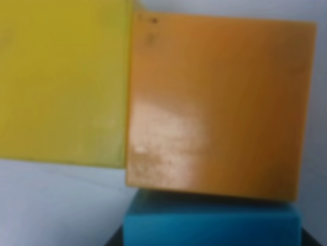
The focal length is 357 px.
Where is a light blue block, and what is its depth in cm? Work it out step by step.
Location: (211, 244)
Opposite edges: (122, 238), (301, 238)
Size in pixels = 301 - 122 = 179 px
True size: about 4.5 cm
Distance from the camera = focal length * true size / size in pixels = 357 * 4.5 / 179 = 9.0 cm
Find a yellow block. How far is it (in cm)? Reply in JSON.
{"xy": [62, 80], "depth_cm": 9.1}
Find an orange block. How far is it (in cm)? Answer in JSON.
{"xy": [216, 106], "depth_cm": 9.0}
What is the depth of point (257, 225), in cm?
9.1
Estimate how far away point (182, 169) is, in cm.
9.2
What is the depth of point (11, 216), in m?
0.126
